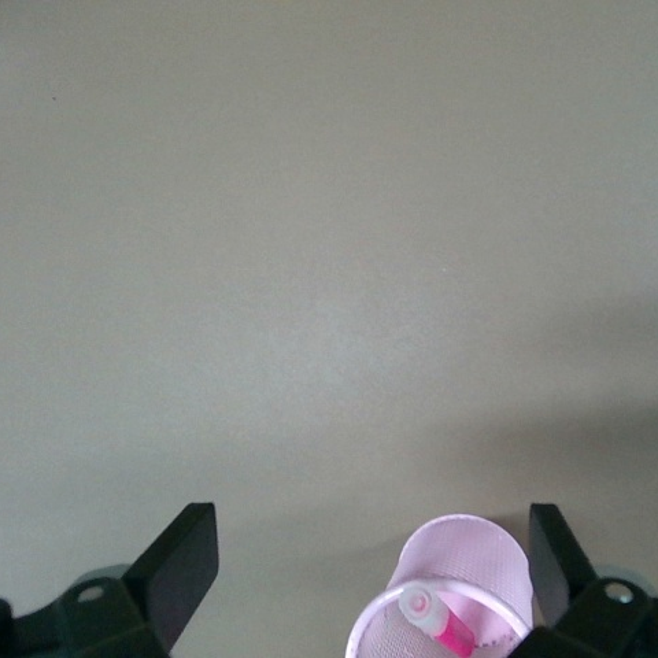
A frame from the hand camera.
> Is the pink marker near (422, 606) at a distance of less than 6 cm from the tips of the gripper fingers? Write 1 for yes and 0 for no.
0
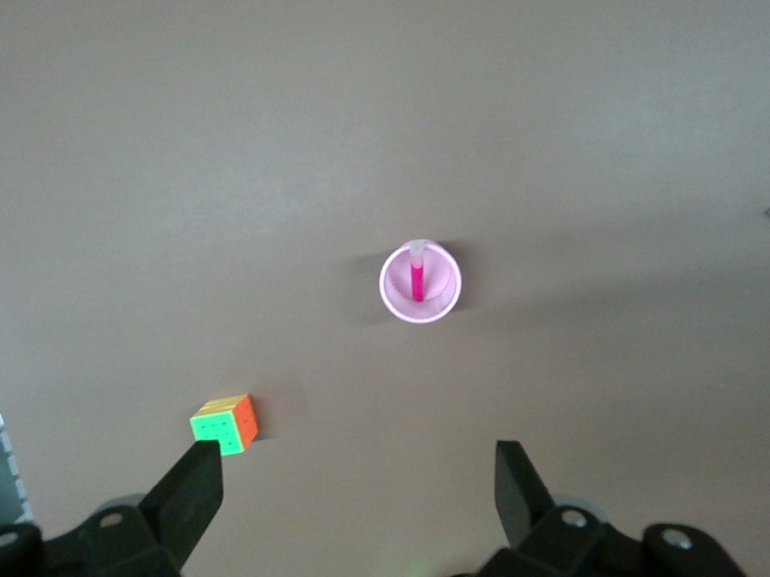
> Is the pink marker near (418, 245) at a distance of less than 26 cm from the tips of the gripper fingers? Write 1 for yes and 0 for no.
0
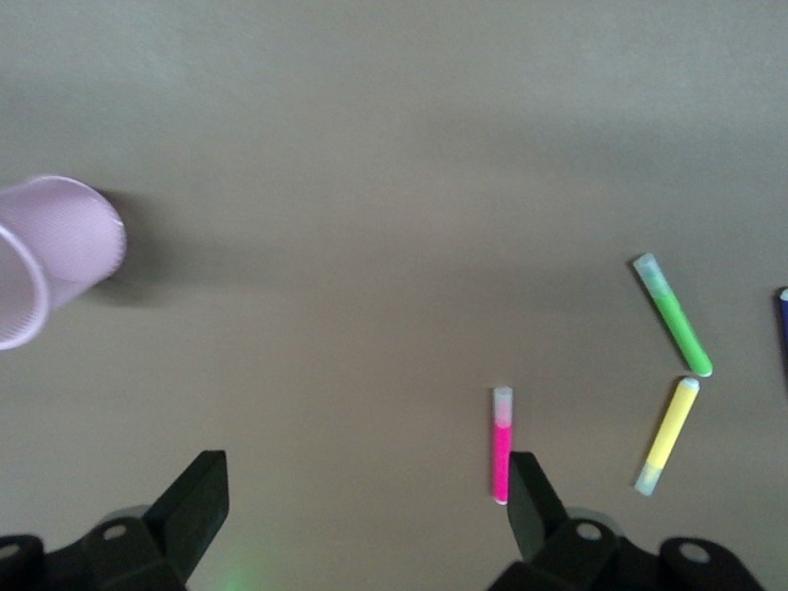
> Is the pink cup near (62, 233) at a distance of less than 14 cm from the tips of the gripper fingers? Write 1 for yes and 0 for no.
0
